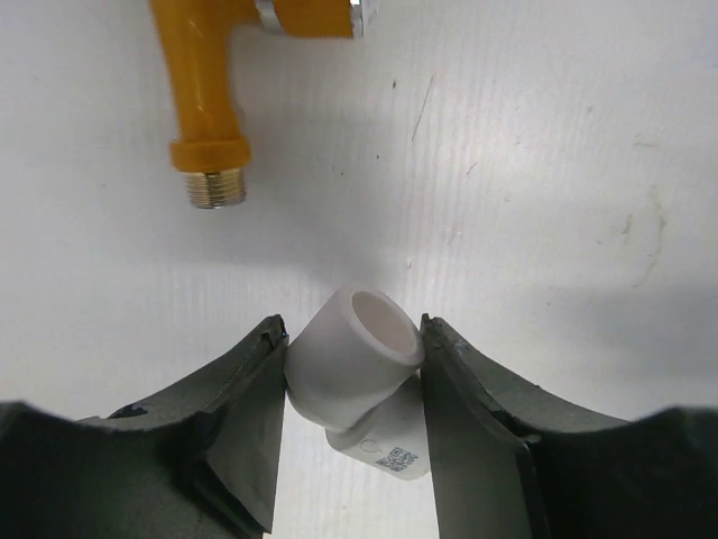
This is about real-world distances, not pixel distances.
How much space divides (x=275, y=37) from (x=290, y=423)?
0.169 metres

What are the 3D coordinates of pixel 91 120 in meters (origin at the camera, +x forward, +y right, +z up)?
(0.158, -0.098, 0.056)

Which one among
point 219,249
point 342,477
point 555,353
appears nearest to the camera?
point 219,249

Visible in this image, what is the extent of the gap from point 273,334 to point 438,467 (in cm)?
5.7

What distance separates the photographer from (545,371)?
0.714 feet

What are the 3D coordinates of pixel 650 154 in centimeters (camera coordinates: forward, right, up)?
(18.0, 11.9, 5.0)

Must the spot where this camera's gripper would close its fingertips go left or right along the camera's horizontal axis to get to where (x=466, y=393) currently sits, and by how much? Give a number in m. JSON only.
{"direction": "right", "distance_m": 0.022}

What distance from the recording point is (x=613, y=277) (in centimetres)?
20.1

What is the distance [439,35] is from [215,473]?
0.509ft

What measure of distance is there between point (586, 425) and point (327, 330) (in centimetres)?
7.6

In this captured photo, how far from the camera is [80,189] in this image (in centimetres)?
16.7

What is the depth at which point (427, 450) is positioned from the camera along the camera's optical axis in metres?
0.136

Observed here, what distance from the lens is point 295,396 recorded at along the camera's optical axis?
13.1 cm

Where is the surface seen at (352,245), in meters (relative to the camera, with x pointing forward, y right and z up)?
(0.184, -0.004, 0.013)

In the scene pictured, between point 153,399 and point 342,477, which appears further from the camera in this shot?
point 342,477

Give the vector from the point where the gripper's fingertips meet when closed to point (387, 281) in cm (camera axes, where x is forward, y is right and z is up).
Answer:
(4.2, 1.3, 1.5)

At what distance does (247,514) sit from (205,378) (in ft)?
0.093

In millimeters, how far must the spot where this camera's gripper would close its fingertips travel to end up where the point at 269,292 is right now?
56

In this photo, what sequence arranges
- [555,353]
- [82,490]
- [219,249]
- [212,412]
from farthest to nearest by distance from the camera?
[555,353] → [219,249] → [212,412] → [82,490]

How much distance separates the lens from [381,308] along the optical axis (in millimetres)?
143

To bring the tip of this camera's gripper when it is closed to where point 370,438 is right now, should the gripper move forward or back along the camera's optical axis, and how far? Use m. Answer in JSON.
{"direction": "back", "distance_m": 0.018}

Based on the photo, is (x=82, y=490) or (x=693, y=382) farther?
(x=693, y=382)

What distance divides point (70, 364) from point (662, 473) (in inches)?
8.81

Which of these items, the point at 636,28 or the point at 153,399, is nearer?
the point at 153,399

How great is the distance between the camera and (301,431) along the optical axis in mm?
220

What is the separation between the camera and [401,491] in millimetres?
242

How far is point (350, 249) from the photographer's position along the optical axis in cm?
18.5
